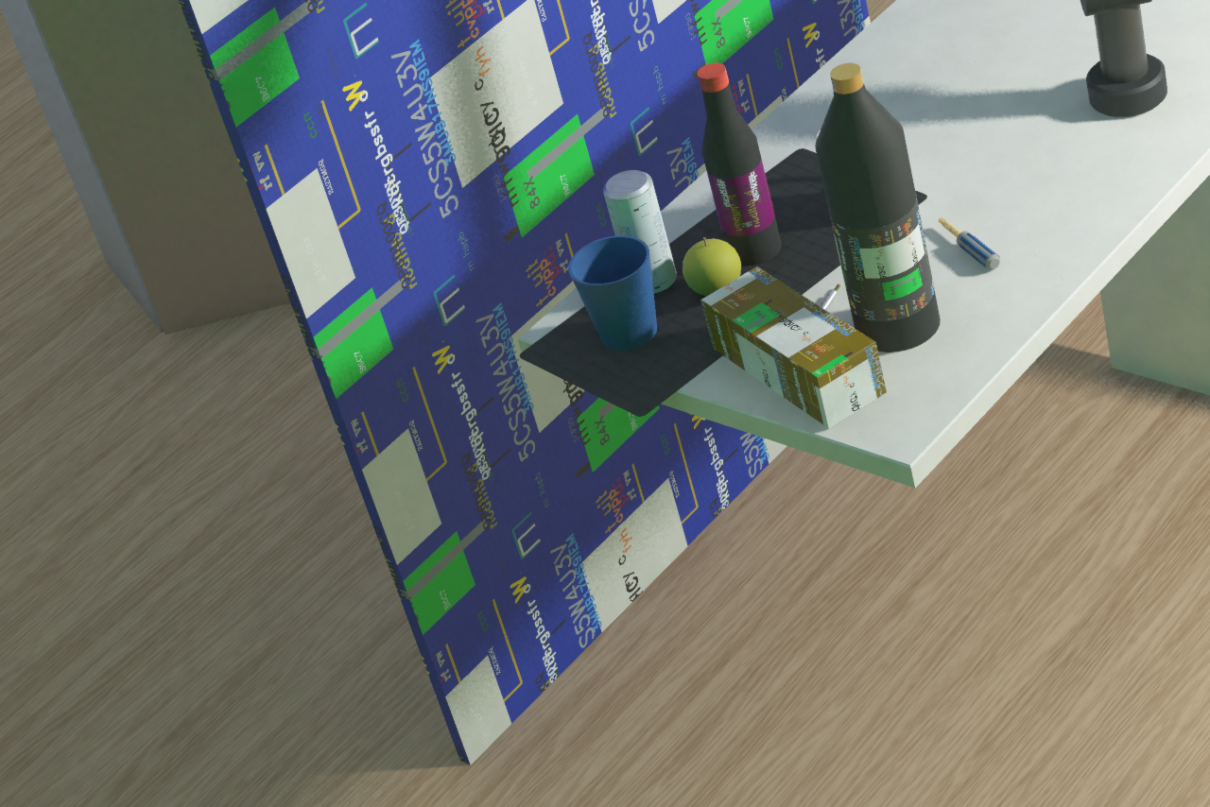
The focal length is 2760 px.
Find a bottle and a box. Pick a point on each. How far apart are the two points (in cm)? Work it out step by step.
Bottle: at (875, 217), depth ≈ 271.3 cm
Box: at (794, 347), depth ≈ 274.8 cm
Gap across the image ≈ 14.8 cm
Depth gap = 274.8 - 271.3 = 3.5 cm
Total distance = √(gap across the image² + depth gap²) = √(14.8² + 3.5²) = 15.2 cm
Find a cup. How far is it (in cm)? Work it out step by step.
Position in the image: (616, 290)
Edges: (599, 239), (647, 342)
Size in pixels = √((647 - 599)² + (342 - 239)²) = 114 px
Real size ≈ 12.0 cm
Distance from the camera = focal length × real size / size in pixels = 2760 × 12.0 / 114 = 290.5 cm
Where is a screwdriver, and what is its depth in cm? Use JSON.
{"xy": [973, 247], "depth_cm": 289.5}
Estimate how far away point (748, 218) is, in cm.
295.3
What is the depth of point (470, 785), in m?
3.656
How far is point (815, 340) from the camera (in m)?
2.749
